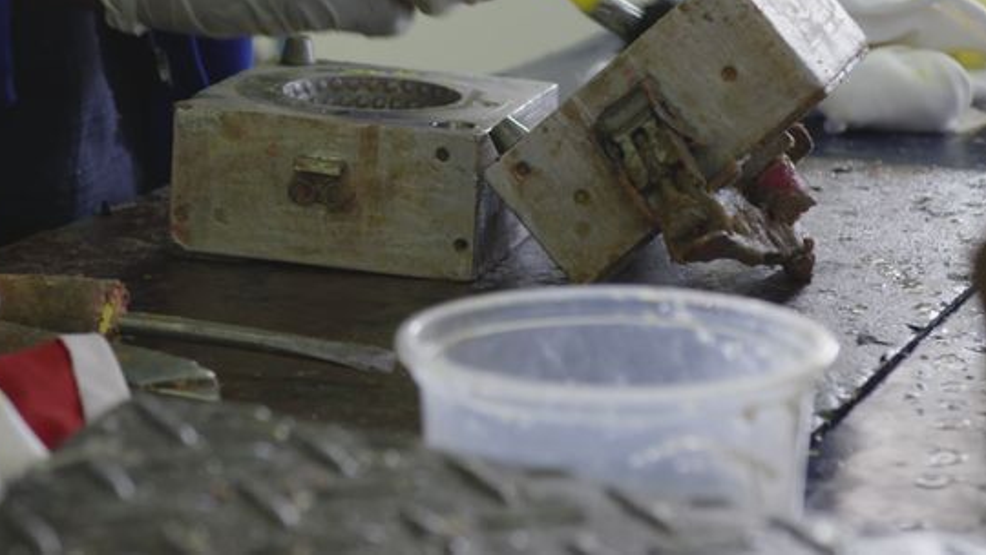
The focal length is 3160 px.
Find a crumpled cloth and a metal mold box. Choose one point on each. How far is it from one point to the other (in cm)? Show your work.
Crumpled cloth: pixel (913, 57), depth ~ 144.7 cm
Metal mold box: pixel (349, 168), depth ~ 120.0 cm
Gap in the image plane ~ 25.2 cm
Depth gap = 144.7 - 120.0 = 24.7 cm
Total distance = sqrt(gap in the image plane**2 + depth gap**2) = sqrt(25.2**2 + 24.7**2) = 35.3 cm
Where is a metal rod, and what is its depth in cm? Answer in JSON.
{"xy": [260, 340], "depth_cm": 109.4}
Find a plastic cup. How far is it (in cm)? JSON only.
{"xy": [627, 387], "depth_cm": 89.2}
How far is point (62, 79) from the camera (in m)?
1.356
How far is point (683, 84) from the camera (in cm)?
114.1
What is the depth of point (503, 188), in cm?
116.2
